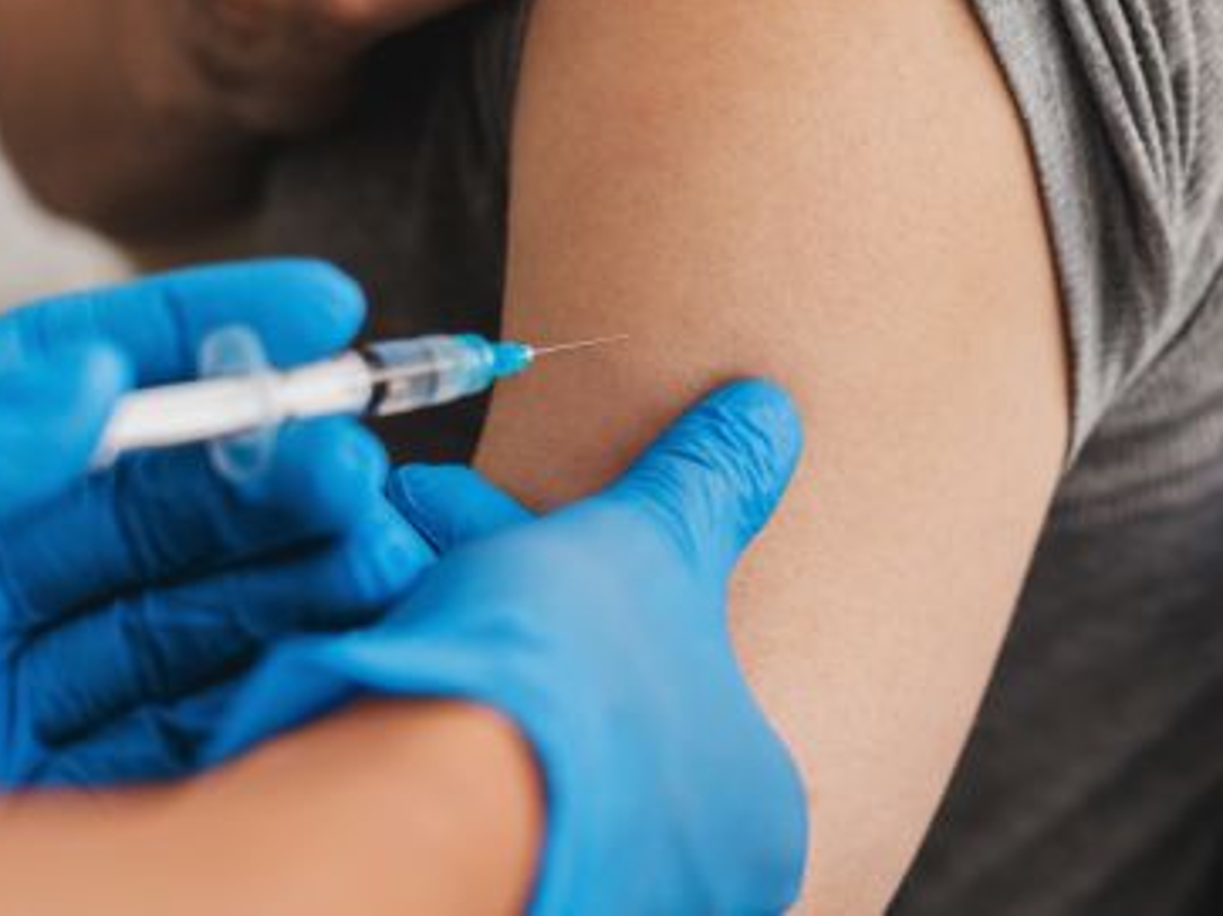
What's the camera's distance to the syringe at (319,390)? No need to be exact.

about 20 in

